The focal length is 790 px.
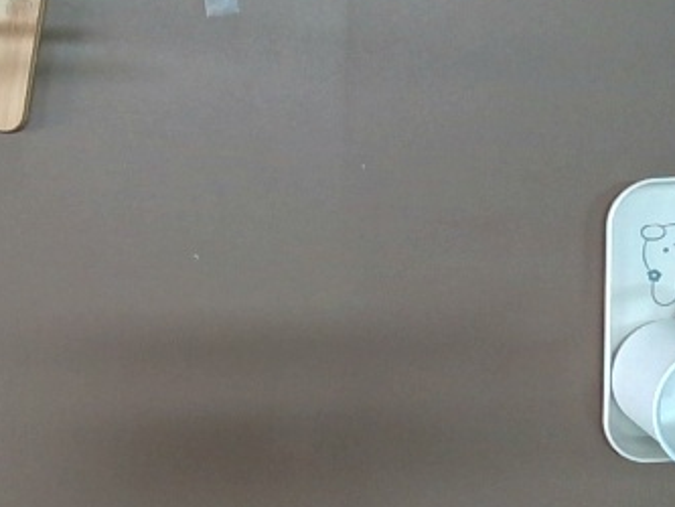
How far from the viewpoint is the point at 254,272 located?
0.594 m

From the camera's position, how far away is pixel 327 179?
0.591 meters

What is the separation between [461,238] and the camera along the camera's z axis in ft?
1.986

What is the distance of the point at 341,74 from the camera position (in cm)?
58.2

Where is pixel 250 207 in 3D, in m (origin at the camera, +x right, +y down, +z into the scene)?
(-0.066, -0.034, 0.588)

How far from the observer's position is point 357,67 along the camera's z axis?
58.3 centimetres

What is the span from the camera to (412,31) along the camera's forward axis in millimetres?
583

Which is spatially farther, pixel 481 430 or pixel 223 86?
pixel 481 430

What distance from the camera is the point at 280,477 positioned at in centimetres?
61.5

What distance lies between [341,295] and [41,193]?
0.786ft

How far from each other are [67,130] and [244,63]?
0.140 m

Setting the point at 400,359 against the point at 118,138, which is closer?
the point at 118,138

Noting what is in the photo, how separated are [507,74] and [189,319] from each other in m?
0.298

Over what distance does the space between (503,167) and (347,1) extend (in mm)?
168

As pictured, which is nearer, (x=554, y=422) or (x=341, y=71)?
(x=341, y=71)

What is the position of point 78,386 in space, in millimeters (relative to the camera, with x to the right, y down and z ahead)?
(-203, 104, 593)

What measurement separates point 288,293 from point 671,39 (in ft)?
1.100

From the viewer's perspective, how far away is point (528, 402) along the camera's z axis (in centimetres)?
62.6

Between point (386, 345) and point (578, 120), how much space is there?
0.720ft

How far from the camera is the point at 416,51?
23.04 inches

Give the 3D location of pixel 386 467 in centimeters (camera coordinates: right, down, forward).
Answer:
(3.7, 16.8, 62.2)
